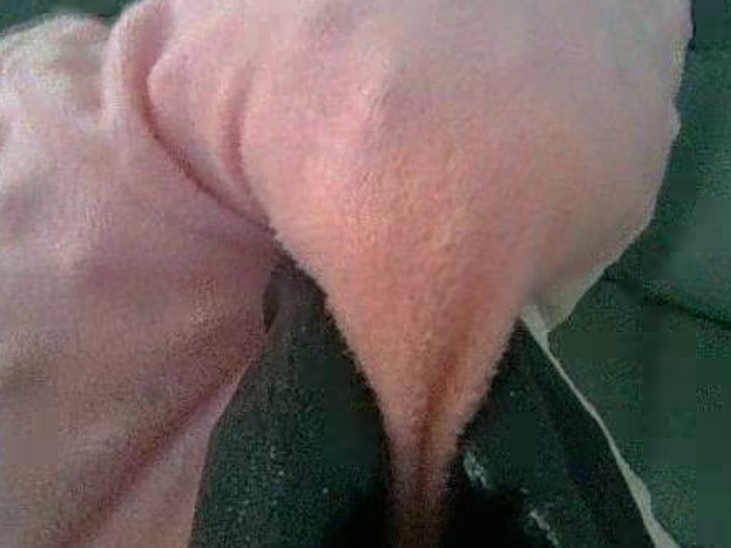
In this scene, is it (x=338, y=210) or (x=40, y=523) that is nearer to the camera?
(x=338, y=210)

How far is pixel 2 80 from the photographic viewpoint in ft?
0.411

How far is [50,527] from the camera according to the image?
0.094m

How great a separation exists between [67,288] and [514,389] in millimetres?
68

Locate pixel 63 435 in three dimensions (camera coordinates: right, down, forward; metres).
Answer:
(-0.043, 0.023, 0.096)

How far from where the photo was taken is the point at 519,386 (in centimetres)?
6.4

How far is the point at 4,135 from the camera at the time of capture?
0.113 meters

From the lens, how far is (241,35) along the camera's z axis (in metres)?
0.089

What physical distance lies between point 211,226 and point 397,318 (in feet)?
0.150

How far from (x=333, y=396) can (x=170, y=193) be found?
0.051 m

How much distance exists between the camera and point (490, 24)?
76 millimetres

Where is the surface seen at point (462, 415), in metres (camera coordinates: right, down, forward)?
(0.009, 0.013, 0.063)

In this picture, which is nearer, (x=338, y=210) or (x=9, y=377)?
(x=338, y=210)

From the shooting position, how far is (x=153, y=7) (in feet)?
0.351

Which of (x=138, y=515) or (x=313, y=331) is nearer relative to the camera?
(x=313, y=331)

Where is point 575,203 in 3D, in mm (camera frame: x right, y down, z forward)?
(22, -8, 72)

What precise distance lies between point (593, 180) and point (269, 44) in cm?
4.3

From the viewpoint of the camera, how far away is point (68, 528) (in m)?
0.094

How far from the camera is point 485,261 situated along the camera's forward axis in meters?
0.064

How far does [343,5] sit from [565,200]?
1.41 inches
